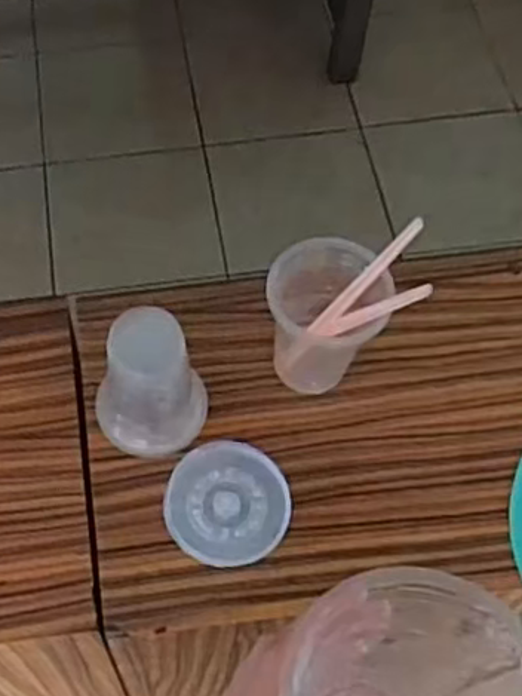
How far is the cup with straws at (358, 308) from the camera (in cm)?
66.9
